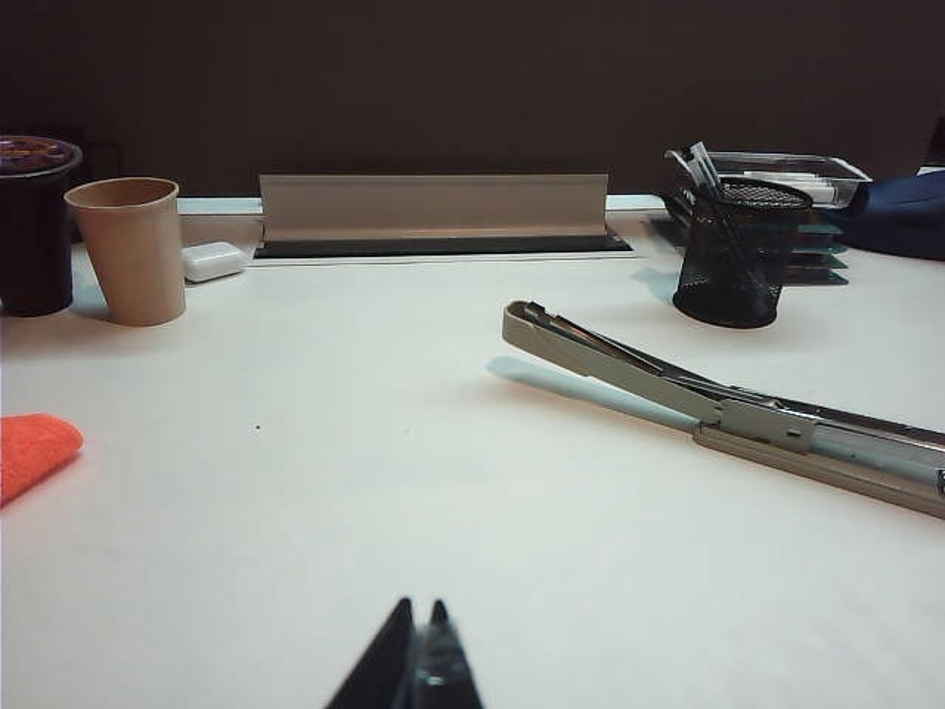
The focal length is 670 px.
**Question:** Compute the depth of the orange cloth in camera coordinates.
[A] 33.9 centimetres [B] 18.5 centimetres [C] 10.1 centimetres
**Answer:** A

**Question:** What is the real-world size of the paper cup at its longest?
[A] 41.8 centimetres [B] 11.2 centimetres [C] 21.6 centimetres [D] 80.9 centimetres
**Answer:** B

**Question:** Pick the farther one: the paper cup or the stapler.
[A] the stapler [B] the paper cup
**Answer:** B

